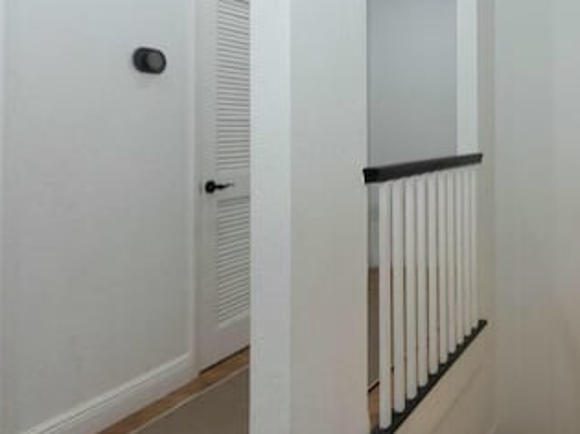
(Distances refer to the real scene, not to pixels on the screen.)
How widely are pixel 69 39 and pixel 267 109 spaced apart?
4.45 ft

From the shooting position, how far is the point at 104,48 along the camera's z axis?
4462 millimetres

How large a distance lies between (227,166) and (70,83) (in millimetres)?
1764

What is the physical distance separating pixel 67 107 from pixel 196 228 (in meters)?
1.43

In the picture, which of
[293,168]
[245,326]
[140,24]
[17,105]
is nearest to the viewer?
[293,168]

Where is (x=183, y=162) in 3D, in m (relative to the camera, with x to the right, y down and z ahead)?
(-0.50, -0.26, 5.33)

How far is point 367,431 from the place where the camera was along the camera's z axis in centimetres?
384

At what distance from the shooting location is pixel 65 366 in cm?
415

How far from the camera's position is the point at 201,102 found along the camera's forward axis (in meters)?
5.53

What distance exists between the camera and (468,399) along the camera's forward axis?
5.62 metres

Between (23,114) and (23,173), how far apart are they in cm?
20

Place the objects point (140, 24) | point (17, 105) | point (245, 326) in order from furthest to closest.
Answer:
point (245, 326), point (140, 24), point (17, 105)

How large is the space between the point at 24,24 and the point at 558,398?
4127mm

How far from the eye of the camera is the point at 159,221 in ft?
16.6

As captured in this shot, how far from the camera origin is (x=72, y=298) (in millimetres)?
4205

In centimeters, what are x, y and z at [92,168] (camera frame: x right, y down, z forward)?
(-75, -19, 436)

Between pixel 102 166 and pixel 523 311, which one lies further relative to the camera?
pixel 523 311

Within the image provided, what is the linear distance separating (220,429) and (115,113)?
133cm

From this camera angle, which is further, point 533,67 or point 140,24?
point 533,67

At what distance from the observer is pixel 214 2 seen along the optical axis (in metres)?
5.63

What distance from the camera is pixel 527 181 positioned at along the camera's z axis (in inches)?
261

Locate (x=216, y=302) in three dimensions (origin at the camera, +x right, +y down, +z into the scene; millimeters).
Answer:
(-369, 433, 5709)

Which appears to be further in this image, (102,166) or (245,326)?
(245,326)
